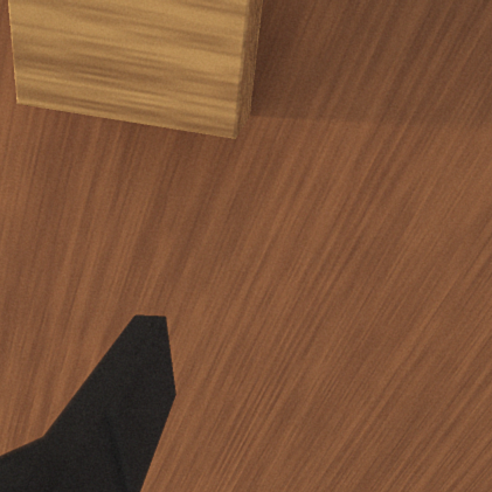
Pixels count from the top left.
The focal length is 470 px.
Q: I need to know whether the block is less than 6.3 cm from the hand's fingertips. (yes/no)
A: no
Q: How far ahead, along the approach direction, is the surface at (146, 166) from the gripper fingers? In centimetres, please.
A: ~10.6 cm
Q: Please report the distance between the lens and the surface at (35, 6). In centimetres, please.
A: ~11.9 cm
